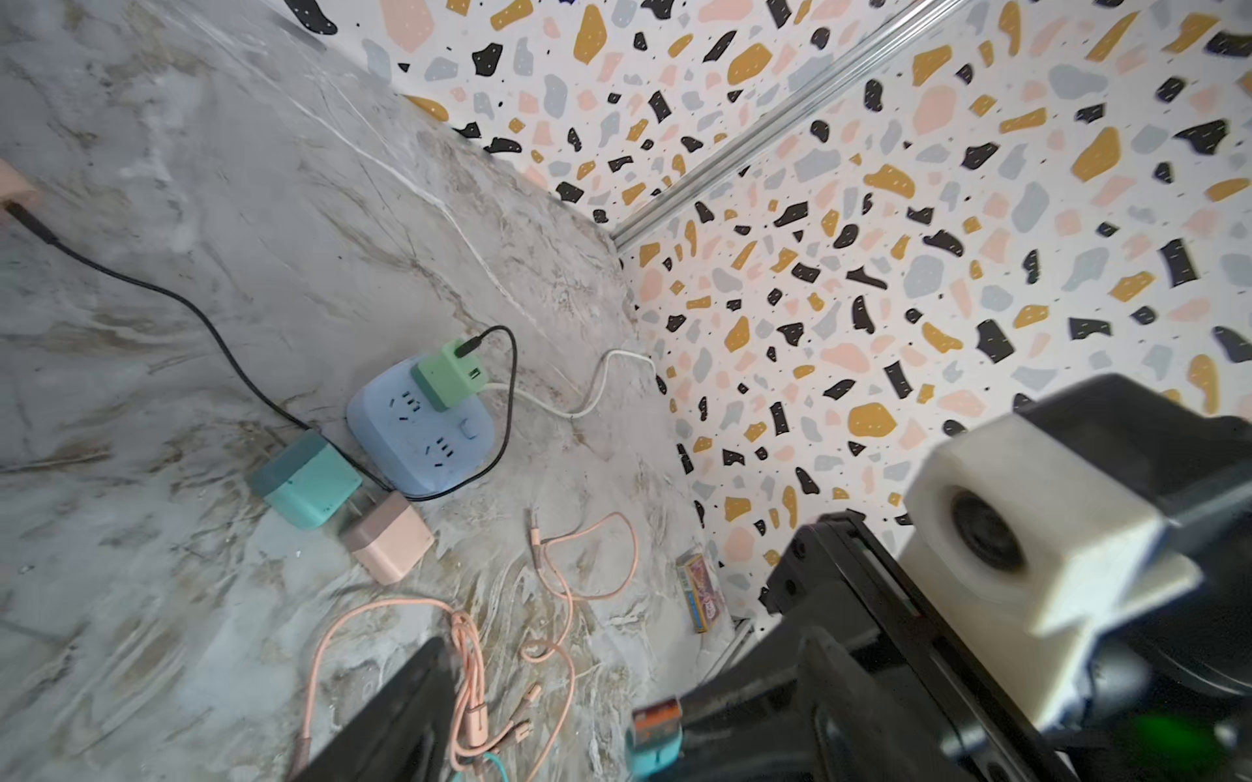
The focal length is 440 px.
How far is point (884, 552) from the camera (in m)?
0.162
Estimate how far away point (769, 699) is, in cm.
12.9
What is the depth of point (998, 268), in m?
0.631
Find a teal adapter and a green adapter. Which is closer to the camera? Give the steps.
Teal adapter: pixel (306, 481), depth: about 26.5 cm
Green adapter: pixel (450, 378), depth: about 33.1 cm
Depths: 26.5 < 33.1
Closer to the camera: teal adapter
